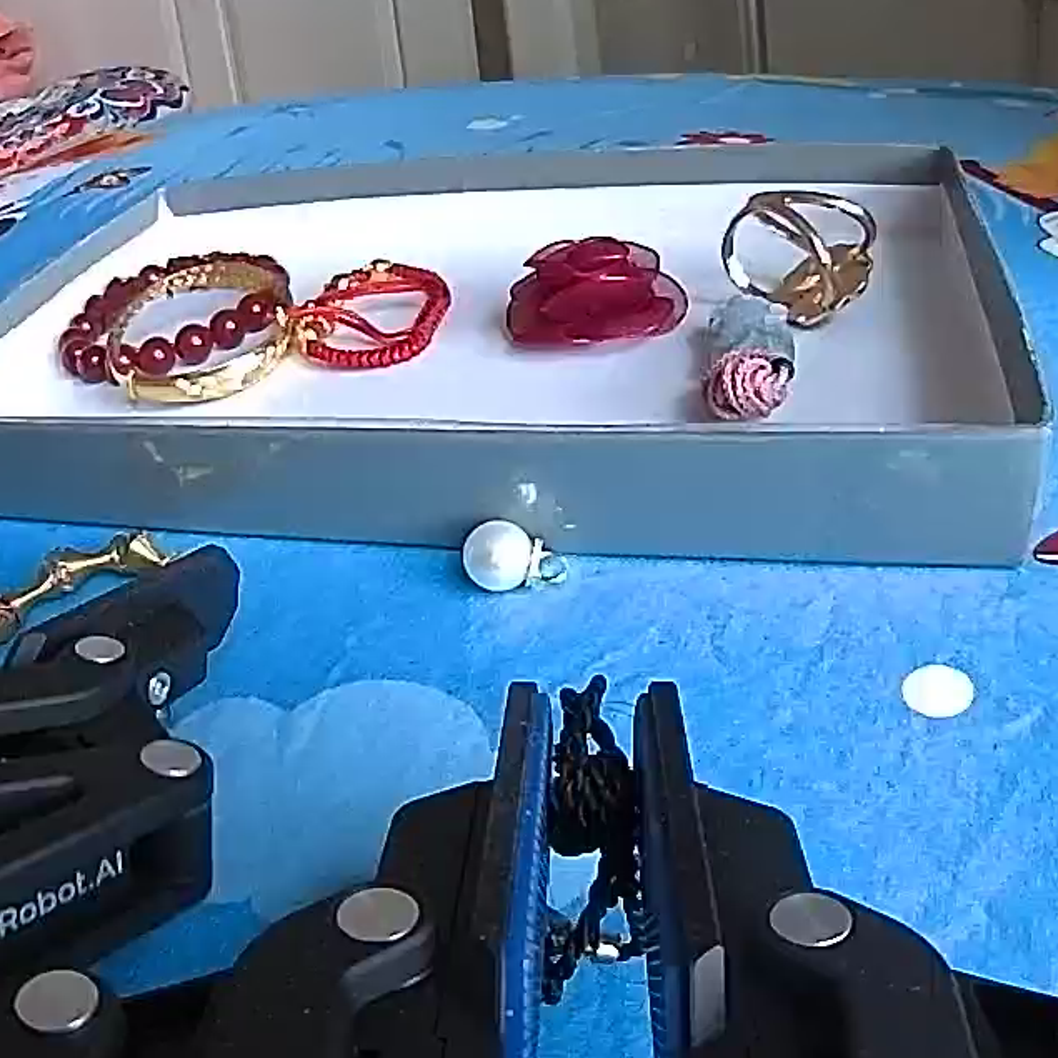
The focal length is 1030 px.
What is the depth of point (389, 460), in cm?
20.0
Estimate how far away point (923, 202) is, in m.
0.310
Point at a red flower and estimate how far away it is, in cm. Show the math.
Location: (583, 287)
Endpoints: (589, 239), (600, 342)
Size in the image = √((600 - 589)² + (342 - 239)²) = 104 px
Physical size ≈ 2.8 cm
Depth = focal length · physical size / size in the image = 1030 · 2.8 / 104 = 27.7 cm
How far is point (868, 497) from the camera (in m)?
0.184
